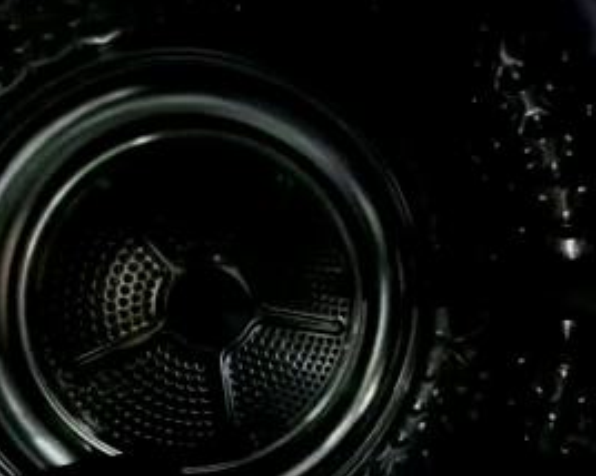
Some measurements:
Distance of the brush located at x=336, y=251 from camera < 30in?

Can't see any brush.

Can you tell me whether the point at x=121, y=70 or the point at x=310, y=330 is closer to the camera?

The point at x=121, y=70.

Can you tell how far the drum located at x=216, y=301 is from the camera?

Around 15.0in.

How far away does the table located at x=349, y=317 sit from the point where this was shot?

No table in this image.

